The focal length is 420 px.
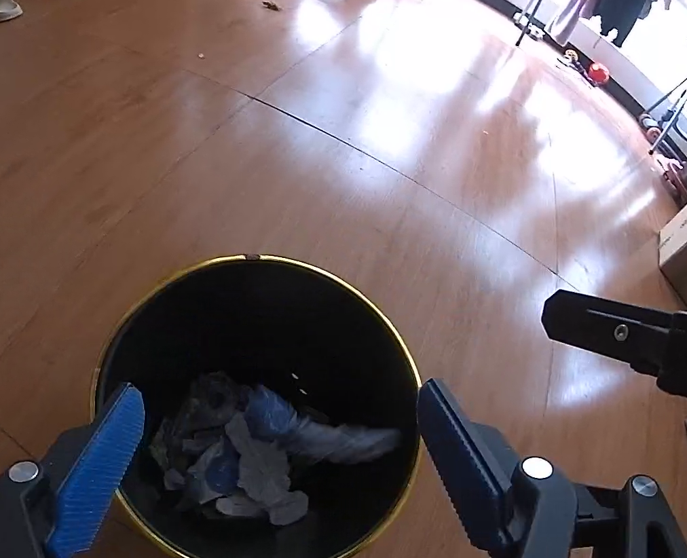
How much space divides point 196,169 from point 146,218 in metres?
0.14

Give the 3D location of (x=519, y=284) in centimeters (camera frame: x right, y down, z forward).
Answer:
(37.2, 1.2, 82.3)

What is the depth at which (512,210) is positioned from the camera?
95.3cm

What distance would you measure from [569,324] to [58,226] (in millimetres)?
665

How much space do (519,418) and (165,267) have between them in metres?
0.63

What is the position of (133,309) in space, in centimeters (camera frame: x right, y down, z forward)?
(-14.9, 2.2, 27.0)

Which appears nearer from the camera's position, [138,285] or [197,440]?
[197,440]

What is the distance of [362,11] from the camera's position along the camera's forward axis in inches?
54.08

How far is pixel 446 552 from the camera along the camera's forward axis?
49.2 centimetres

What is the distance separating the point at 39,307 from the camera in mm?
466

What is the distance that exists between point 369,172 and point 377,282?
10.38 inches

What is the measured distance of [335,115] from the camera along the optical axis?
0.90 metres

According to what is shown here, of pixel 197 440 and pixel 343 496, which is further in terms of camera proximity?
pixel 197 440

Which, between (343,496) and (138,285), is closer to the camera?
(343,496)

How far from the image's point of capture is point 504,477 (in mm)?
74

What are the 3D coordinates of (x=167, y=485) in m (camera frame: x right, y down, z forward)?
(-0.175, 0.216, 0.366)

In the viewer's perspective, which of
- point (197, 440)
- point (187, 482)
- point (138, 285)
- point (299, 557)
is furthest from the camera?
point (138, 285)

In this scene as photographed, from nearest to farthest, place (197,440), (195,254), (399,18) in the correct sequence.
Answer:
(197,440), (195,254), (399,18)

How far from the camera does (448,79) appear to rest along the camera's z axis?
1.25 metres

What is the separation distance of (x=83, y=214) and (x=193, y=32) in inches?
27.00

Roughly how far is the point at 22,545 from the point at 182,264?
0.57 metres

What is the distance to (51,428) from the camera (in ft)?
1.30

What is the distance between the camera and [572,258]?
3.141ft
